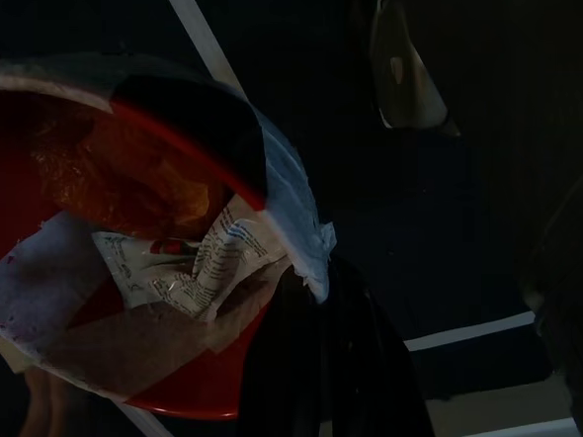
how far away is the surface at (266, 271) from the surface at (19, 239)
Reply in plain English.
The surface at (19, 239) and the surface at (266, 271) are 9.1 cm apart.
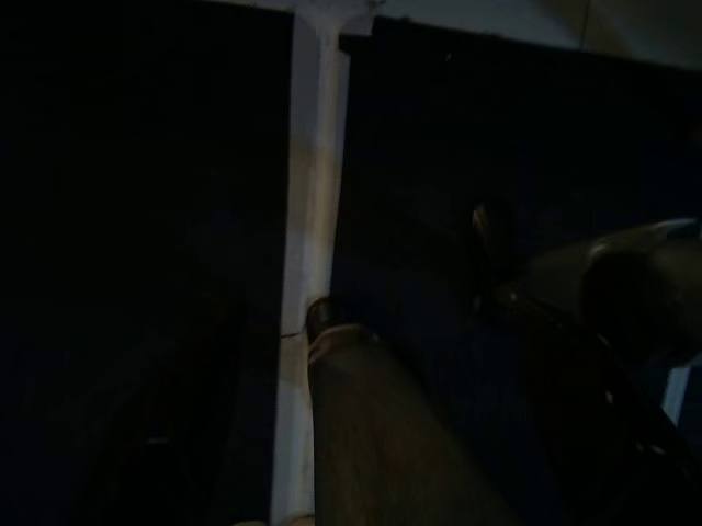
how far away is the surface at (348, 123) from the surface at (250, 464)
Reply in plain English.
The surface at (250, 464) and the surface at (348, 123) are 50.2 cm apart.
